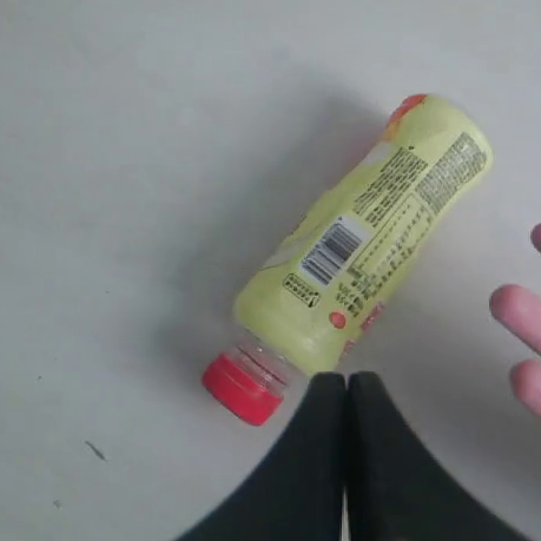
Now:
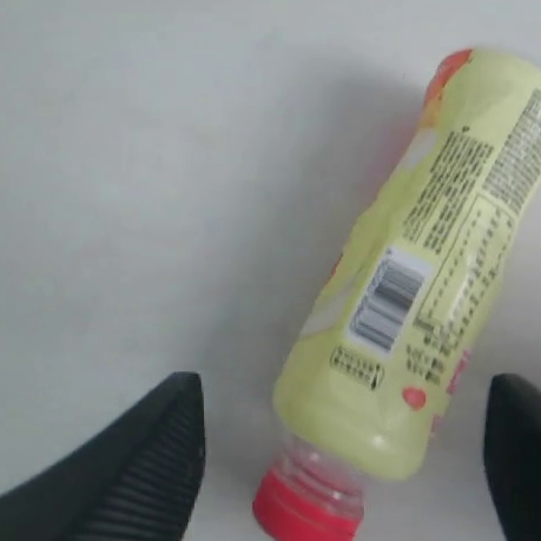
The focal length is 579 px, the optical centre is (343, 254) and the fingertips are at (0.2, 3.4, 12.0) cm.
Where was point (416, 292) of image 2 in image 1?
[354, 249]
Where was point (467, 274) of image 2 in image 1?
[392, 245]
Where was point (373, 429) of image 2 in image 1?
[304, 334]
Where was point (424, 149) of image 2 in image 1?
[380, 155]
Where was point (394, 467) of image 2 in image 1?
[314, 364]
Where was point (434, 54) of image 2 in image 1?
[401, 93]
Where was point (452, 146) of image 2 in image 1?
[399, 157]
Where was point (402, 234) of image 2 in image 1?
[352, 208]
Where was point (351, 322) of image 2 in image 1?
[303, 260]
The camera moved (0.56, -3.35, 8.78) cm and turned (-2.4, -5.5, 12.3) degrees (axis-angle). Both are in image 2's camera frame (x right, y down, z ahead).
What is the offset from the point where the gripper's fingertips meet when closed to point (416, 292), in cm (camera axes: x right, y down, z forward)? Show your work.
In image 1: (354, 249)
Lens distortion: small
With the camera's turn undone = (354, 249) rotated by (2.4, 5.5, -12.3) degrees = (406, 217)
Disparity in y = 217 − 292 = -75 px
Pixels from centre = 217 − 254 = -37 px
Depth = (focal length × move down − pixels from centre × move ahead) ÷ disparity = (579 × (-3.35) − (-37) × 8.78) ÷ (-75) = (-1939.65 − (-324.86)) ÷ (-75) = -1614.79 ÷ (-75) = 21.5 cm
Right of the camera = (x − centre x) × depth ÷ focal length = (416 − 343) × 21.5 ÷ 579 = 2.7 cm
Down from the camera = (y − centre y) × depth ÷ focal length = (292 − 254) × 21.5 ÷ 579 = 1.4 cm
From the fingertips = (right, down, depth) − fingertips = (2.7, 1.4, 21.5) − (0.2, 3.4, 12.0) = (2.5, -2.0, 9.5) cm
If I closed now, would that point be between the fingertips? no
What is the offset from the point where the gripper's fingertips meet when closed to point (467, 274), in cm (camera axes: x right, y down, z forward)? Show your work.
In image 1: (392, 245)
Lens distortion: small
With the camera's turn undone = (392, 245) rotated by (2.4, 5.5, -12.3) degrees = (443, 204)
Disparity in y = 204 − 274 = -70 px
Pixels from centre = 204 − 254 = -50 px
Depth = (focal length × move down − pixels from centre × move ahead) ÷ disparity = (579 × (-3.35) − (-50) × 8.78) ÷ (-70) = (-1939.65 − (-439)) ÷ (-70) = -1500.65 ÷ (-70) = 21.4 cm
Right of the camera = (x − centre x) × depth ÷ focal length = (467 − 343) × 21.4 ÷ 579 = 4.6 cm
Down from the camera = (y − centre y) × depth ÷ focal length = (274 − 254) × 21.4 ÷ 579 = 0.7 cm
From the fingertips = (right, down, depth) − fingertips = (4.6, 0.7, 21.4) − (0.2, 3.4, 12.0) = (4.4, -2.7, 9.4) cm
If I closed now, would that point be between the fingertips? no
